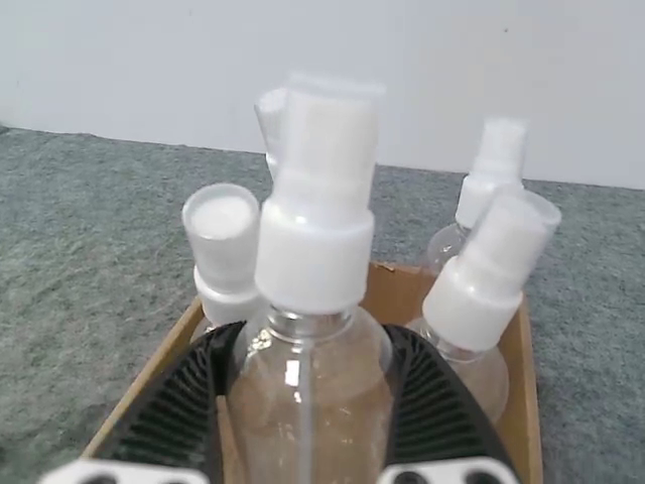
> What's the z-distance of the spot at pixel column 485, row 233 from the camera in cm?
11.7
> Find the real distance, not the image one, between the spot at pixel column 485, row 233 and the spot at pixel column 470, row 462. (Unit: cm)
5.7
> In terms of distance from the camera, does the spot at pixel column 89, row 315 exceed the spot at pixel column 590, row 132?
no
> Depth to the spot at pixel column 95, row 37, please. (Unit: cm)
44.5
